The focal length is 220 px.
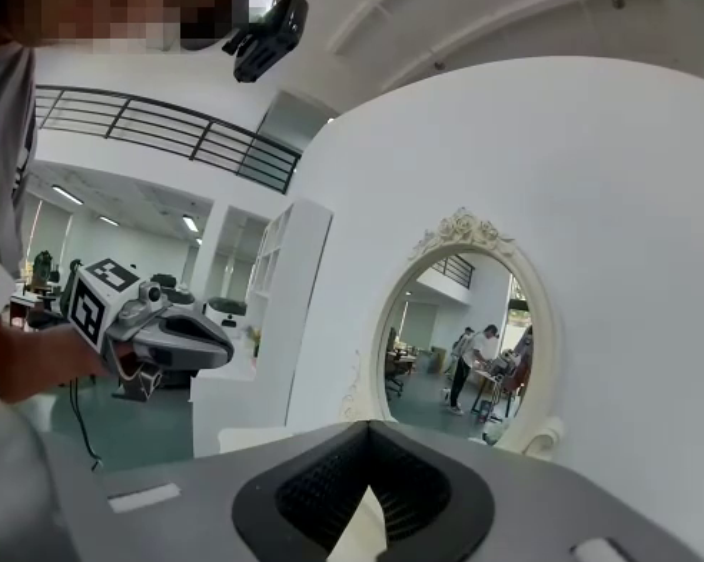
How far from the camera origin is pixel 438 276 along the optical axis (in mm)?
593

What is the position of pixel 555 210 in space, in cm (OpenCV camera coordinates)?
(44.5, -17.4, 35.8)

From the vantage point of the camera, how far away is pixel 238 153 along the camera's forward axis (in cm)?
314.0

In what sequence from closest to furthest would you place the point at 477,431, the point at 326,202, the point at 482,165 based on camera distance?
the point at 477,431
the point at 482,165
the point at 326,202

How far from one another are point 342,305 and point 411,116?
41.32 inches

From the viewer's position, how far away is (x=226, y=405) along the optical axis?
1086 millimetres

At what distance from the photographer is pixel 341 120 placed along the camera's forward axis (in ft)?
7.159

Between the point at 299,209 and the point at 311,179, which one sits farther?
the point at 311,179

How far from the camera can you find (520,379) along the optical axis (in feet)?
1.044

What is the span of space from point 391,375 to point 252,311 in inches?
57.38

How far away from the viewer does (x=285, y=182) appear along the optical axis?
348.7cm

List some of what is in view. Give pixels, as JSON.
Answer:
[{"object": "mirror", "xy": [465, 349]}]

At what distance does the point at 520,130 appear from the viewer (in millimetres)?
471

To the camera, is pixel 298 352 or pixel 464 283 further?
pixel 298 352

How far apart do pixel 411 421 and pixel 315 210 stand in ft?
4.245

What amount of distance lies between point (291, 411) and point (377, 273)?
106.3cm

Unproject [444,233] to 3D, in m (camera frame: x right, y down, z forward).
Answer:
(0.244, -0.131, 0.546)

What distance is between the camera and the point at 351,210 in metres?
1.211
